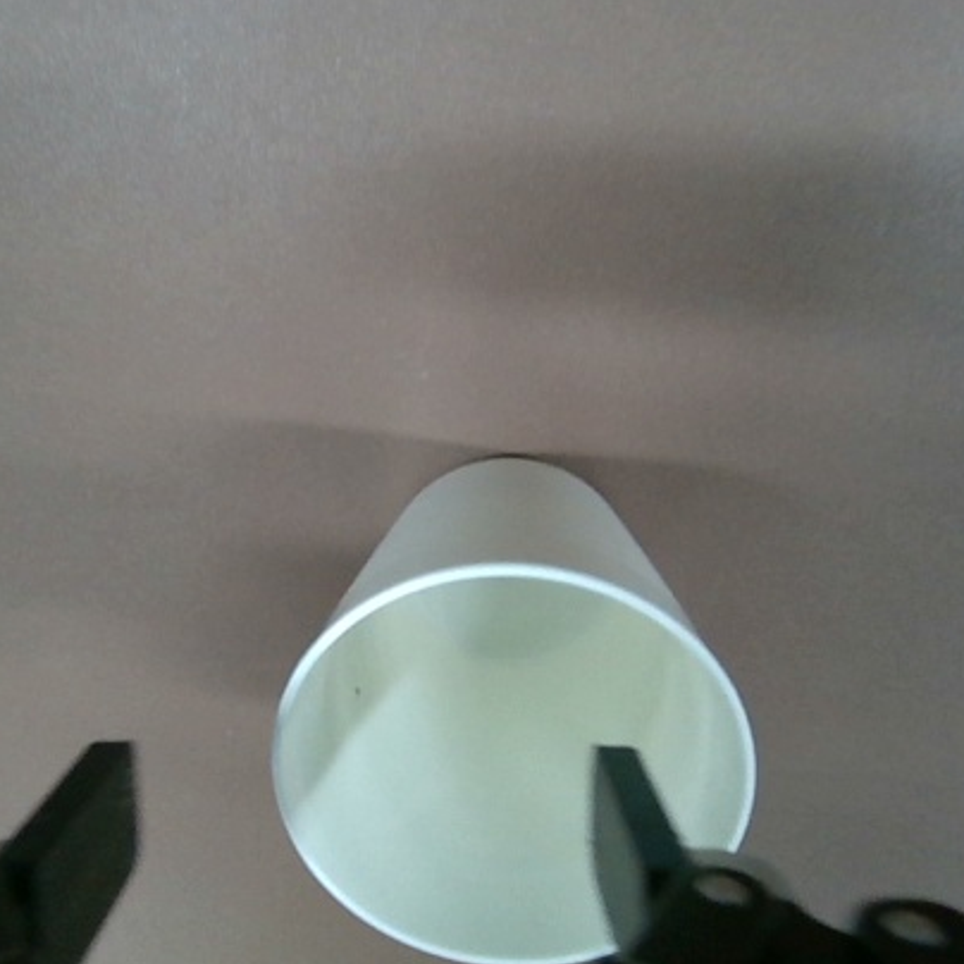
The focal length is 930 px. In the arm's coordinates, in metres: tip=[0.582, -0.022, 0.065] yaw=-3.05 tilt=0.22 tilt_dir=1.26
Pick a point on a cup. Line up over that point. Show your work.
Cup: at (511, 638)
Going straight down, the gripper lands at: (371, 767)
Error right in the image ≈ 0.027 m
Error up in the image ≈ -0.001 m
Image right, in the arm's axes = (cos(yaw), sin(yaw)) = (cos(-3.05), sin(-3.05)) = (-0.996, -0.091)
Image up, in the arm's axes = (-sin(yaw), cos(yaw)) = (0.091, -0.996)
Move = error right × image right + error up × image up = 0.027 × (-0.996, -0.091) + (-0.001) × (0.091, -0.996) = (-0.027, -0.001) m
New position = tip + move = (0.582, -0.022) + (-0.027, -0.001) = (0.555, -0.023) m
Distance to move = √((-0.027)² + (-0.001)²) = 0.027 m
Lined up to begin with (within 0.02 m)? 0.027 ≥ 0.02, so no
